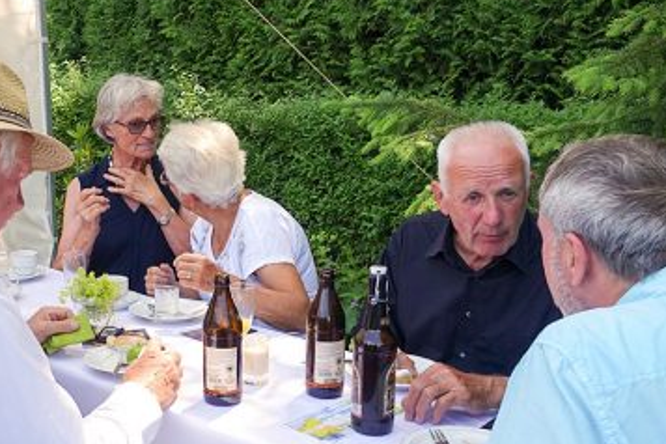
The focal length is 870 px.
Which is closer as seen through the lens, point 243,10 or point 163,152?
point 163,152

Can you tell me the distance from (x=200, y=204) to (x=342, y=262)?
236cm

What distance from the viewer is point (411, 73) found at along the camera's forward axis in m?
5.60

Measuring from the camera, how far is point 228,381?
6.53ft

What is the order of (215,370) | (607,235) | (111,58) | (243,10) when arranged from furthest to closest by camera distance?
1. (111,58)
2. (243,10)
3. (215,370)
4. (607,235)

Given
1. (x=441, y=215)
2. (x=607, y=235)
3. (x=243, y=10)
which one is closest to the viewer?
(x=607, y=235)

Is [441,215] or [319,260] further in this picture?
[319,260]

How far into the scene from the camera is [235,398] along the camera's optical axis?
200 centimetres

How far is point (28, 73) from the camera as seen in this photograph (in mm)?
5276

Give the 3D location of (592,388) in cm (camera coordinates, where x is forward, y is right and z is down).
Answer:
(109, 32, 21)

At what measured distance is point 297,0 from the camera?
6186 millimetres

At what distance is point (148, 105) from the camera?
3832mm

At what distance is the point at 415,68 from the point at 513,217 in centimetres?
325

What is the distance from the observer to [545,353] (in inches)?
45.0

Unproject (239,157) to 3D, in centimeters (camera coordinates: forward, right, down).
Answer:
(305, -33, -23)

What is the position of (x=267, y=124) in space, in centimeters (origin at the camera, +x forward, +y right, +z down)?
(553, -42, -62)

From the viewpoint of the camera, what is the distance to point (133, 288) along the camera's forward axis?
361cm

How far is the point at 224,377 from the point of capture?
78.3 inches

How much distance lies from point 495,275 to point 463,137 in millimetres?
409

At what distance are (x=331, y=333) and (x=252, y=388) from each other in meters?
0.26

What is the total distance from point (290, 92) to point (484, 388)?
4342 millimetres

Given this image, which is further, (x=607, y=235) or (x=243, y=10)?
(x=243, y=10)

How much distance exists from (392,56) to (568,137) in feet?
7.76
